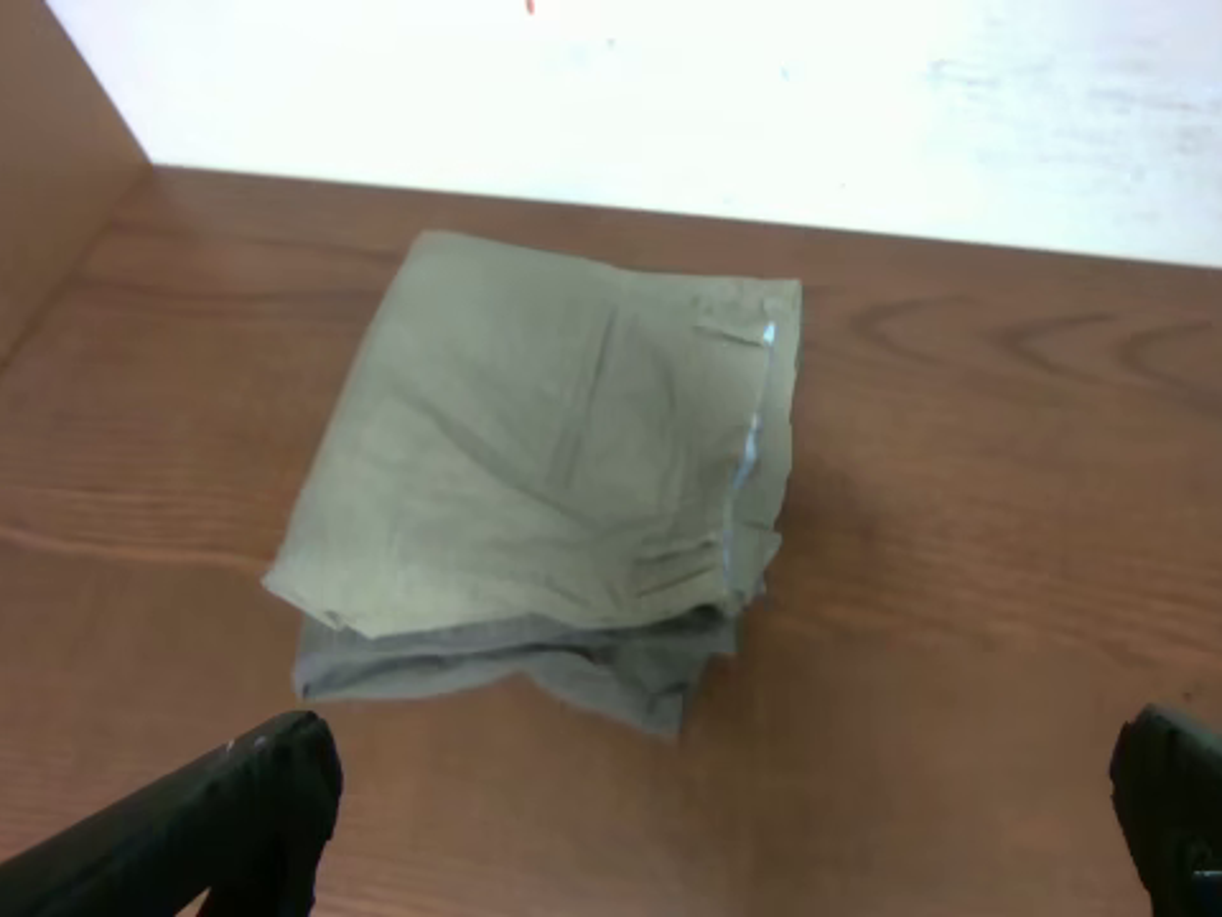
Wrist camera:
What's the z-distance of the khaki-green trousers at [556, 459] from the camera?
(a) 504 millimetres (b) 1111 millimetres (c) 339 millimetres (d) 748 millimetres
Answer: (a)
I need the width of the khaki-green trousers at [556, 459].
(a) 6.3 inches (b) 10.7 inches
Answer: (b)
